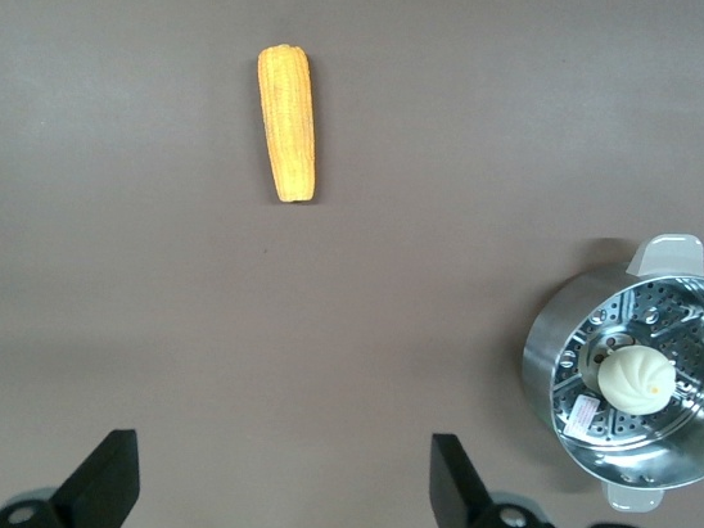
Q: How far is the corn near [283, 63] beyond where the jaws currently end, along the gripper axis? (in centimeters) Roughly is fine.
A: 35 centimeters.
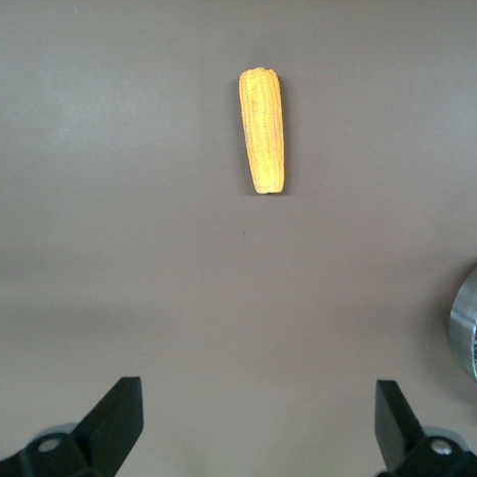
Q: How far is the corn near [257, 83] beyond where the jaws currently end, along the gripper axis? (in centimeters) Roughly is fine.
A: 35 centimeters.
